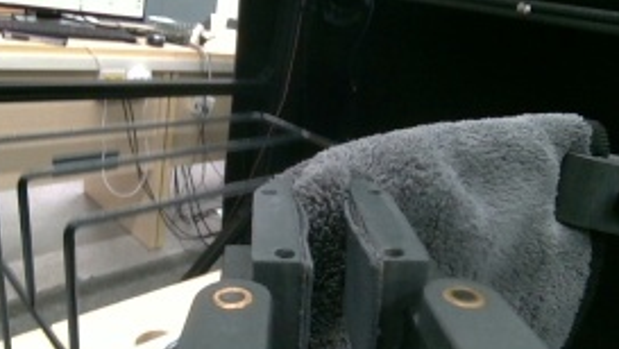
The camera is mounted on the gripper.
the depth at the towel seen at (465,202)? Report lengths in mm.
Around 147 millimetres.
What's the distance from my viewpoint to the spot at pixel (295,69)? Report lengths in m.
Around 1.486 metres.
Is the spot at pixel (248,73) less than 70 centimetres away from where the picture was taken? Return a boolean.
False
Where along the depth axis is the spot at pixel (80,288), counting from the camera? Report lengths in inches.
Around 59.9 inches.
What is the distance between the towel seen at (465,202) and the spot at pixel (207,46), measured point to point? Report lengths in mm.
Around 1725 millimetres.
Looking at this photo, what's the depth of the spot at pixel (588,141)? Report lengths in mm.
Around 176 millimetres.
